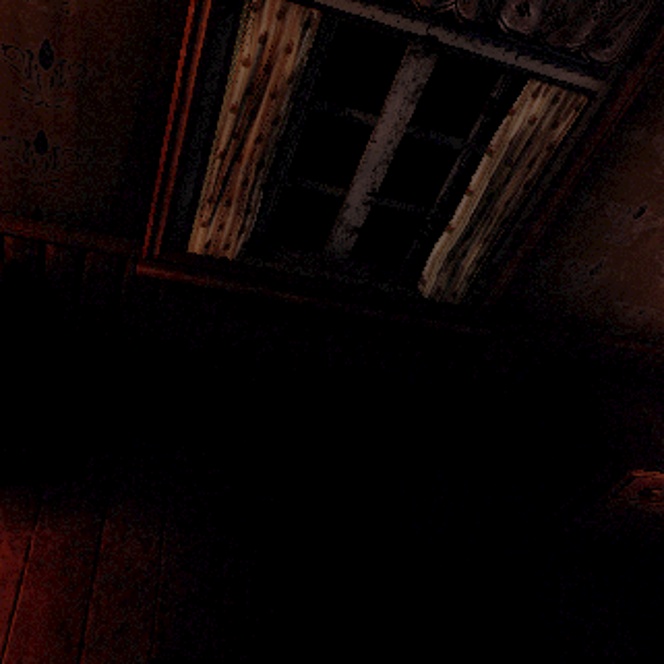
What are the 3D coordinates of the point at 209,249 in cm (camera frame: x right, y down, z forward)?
(-50, -34, 268)

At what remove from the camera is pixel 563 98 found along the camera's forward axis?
2353 mm

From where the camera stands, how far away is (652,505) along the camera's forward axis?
10.8ft

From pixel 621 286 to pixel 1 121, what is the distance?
2729 mm

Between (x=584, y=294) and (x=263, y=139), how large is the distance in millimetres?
1742

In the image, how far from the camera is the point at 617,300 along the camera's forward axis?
322cm

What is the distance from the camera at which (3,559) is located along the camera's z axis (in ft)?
8.32

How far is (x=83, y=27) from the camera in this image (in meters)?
2.07

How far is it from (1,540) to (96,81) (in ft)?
5.74

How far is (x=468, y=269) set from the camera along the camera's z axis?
2.91m

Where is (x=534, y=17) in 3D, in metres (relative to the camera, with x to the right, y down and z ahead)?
(0.66, -1.03, 2.11)

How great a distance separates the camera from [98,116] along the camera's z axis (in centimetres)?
229

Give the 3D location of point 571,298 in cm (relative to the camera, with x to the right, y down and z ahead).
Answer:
(115, -17, 318)

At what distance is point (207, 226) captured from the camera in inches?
102

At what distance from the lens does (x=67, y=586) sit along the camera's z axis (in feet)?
8.35

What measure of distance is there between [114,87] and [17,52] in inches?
12.2
